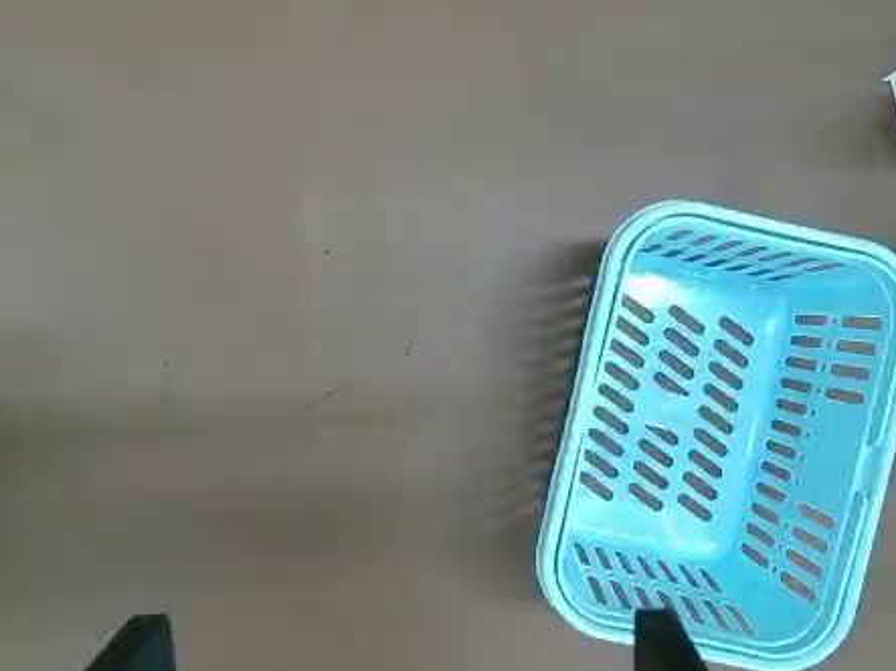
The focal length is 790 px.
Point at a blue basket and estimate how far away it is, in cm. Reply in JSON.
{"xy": [749, 350], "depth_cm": 62.0}
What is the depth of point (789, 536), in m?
0.552
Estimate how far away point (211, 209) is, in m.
0.609
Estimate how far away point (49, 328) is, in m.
0.613
